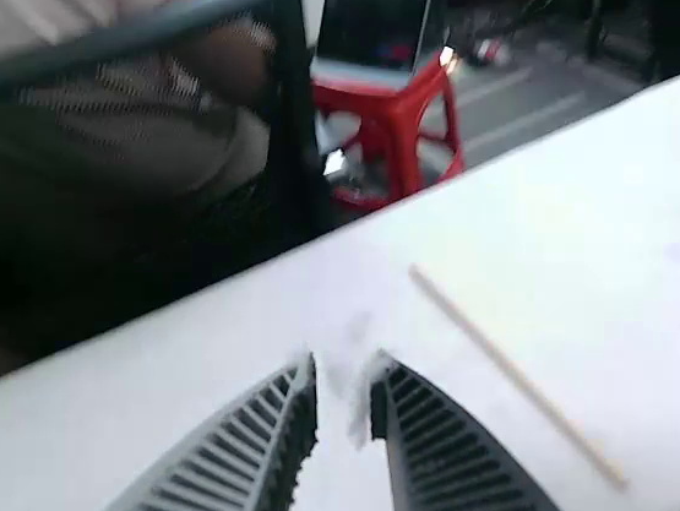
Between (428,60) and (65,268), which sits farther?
(428,60)

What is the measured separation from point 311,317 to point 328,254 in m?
0.063

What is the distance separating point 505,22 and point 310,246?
2.338 m

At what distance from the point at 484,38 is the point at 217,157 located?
2.049 meters

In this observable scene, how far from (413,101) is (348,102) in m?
0.149

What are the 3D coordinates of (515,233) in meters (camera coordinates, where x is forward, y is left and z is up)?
(0.423, -0.135, 0.017)

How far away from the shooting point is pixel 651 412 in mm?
309

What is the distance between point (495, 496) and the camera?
0.087 metres

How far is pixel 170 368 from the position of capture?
38.5cm

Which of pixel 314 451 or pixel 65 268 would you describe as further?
pixel 65 268

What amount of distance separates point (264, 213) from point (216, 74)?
0.204m

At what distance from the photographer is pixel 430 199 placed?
1.524 ft

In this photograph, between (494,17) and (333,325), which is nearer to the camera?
(333,325)

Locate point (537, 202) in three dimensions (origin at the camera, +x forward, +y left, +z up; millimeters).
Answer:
(443, -159, 42)

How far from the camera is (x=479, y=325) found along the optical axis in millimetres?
369

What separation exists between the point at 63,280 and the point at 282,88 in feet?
1.084

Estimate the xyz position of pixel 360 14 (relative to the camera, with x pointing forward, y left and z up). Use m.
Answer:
(1.298, -0.049, 0.561)

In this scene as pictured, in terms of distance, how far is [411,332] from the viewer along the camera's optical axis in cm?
37.3

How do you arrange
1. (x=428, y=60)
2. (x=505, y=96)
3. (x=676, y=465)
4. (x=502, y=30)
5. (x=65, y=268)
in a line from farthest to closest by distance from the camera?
(x=502, y=30), (x=505, y=96), (x=428, y=60), (x=65, y=268), (x=676, y=465)

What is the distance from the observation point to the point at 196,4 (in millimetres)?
452

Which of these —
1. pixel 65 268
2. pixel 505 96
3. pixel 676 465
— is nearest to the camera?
pixel 676 465

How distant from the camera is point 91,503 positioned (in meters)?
0.325

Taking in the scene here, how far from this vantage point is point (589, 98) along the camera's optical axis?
193.3cm
